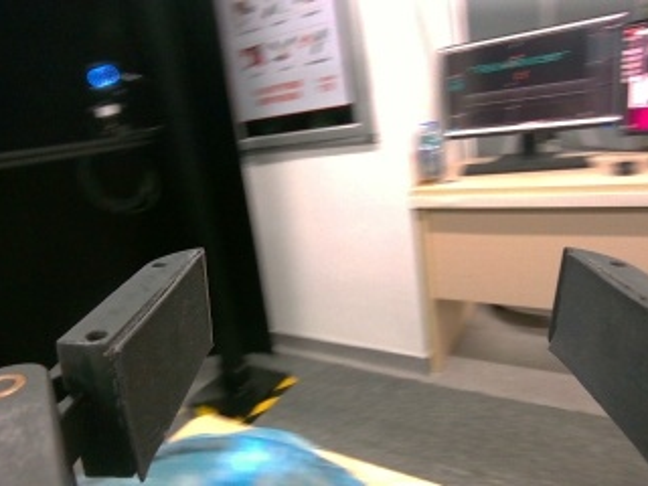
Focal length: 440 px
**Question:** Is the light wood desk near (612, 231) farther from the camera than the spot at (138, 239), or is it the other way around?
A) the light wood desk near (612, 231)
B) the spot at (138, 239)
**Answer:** B

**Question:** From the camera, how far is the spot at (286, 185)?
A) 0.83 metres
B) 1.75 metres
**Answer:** B

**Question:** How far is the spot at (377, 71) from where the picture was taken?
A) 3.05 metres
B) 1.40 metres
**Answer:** B

